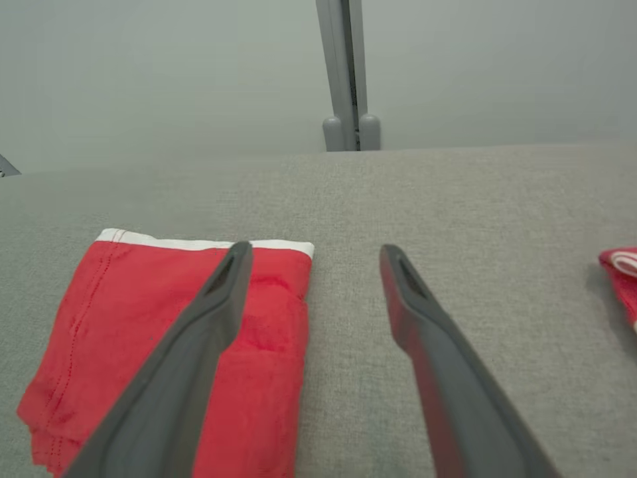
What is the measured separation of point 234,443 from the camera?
0.153 m

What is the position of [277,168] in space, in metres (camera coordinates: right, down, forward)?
(-0.047, -0.079, 0.363)

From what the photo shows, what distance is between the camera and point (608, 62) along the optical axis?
461mm

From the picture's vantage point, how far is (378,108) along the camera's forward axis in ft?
1.958

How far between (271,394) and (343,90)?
21.43 inches

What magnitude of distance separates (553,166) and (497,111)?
1.045 feet

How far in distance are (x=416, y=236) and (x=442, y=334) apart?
19.4 centimetres

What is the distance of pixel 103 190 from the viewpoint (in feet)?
1.295

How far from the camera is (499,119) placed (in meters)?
0.566

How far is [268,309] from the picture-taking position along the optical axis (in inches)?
7.60

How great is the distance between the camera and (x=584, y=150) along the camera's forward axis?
0.993 ft

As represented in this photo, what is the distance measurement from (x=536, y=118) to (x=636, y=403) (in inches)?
20.85

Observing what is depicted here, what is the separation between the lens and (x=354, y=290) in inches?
9.19

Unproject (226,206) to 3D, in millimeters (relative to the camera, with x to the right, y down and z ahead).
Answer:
(-93, -33, 325)

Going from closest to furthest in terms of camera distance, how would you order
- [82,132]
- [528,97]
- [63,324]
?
[63,324], [528,97], [82,132]

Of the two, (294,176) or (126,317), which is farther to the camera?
(294,176)

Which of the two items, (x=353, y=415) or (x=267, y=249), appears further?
(x=267, y=249)

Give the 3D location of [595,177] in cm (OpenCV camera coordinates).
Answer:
(24.2, -5.4, 27.6)

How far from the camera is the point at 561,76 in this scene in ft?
1.608

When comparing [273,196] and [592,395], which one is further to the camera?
[273,196]

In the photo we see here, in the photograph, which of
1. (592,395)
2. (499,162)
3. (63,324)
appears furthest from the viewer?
(499,162)

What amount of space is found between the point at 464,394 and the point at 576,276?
0.698 feet

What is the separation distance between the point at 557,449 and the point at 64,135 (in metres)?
1.046
